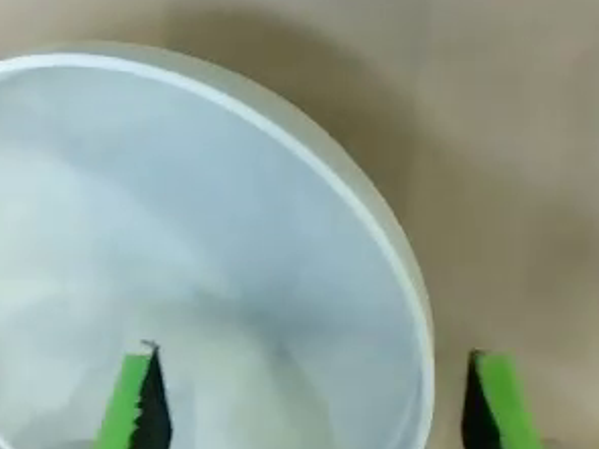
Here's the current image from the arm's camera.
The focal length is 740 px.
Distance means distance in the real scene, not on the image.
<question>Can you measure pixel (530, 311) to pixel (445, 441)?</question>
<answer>Around 45mm.</answer>
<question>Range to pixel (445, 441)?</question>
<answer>Around 182mm.</answer>
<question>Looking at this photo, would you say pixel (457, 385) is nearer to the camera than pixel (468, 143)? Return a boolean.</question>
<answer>False</answer>
